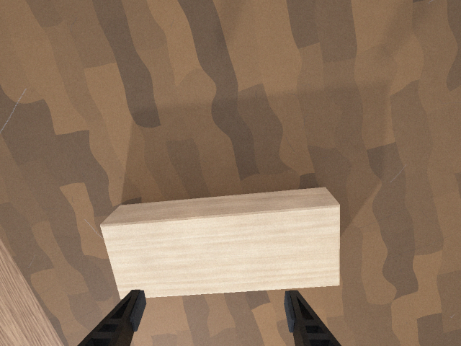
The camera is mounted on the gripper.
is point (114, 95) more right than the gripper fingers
no
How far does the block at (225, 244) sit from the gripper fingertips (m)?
~0.030 metres
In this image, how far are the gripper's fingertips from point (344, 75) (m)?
~0.143 metres
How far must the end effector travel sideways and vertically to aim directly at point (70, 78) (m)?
0.090 metres to the left, 0.099 metres up
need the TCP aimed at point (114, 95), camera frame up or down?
up
